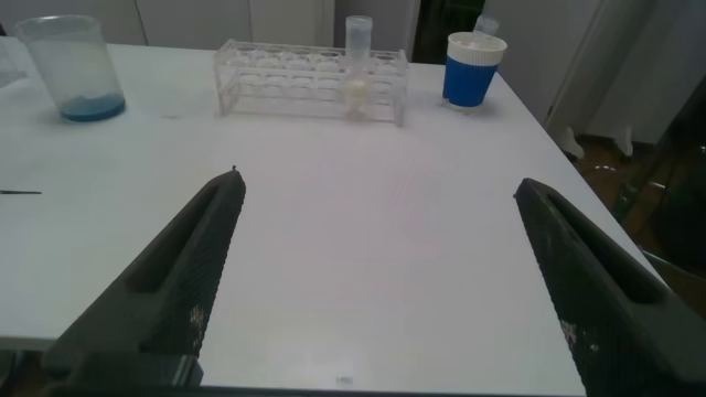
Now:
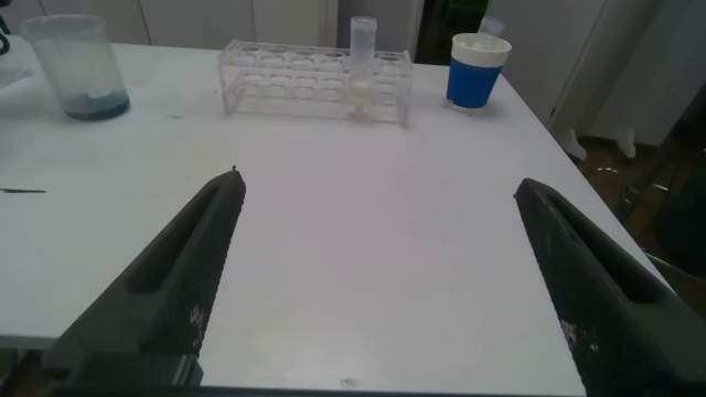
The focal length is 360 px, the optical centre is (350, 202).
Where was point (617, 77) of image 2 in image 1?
[614, 76]
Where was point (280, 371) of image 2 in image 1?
[276, 370]
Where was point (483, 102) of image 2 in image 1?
[479, 100]
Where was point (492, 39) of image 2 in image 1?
[488, 37]
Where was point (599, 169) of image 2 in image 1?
[597, 167]
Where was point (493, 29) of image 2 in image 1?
[489, 27]
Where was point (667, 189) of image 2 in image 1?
[665, 186]
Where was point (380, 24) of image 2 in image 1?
[375, 24]
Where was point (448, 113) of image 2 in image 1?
[444, 111]
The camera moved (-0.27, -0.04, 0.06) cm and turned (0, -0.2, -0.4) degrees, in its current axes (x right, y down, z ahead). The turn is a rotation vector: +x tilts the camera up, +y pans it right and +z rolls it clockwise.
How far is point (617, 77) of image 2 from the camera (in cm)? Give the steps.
Match in image 1: (614, 76)
Lens distortion: small
Without the rotation = (614, 76) rotated by (0, 0.2, 0.4) degrees = (617, 78)
Parallax in y = 78 - 77 = 1 px, too small to triangulate
Depth by eye ≈ 166.8 cm
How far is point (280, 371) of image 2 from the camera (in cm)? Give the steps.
Match in image 1: (276, 370)
Lens distortion: small
Without the rotation = (276, 370) rotated by (0, 0.2, 0.4) degrees = (276, 369)
Parallax in x = 276 - 280 = -4 px, too small to triangulate
Depth by eye ≈ 22.1 cm
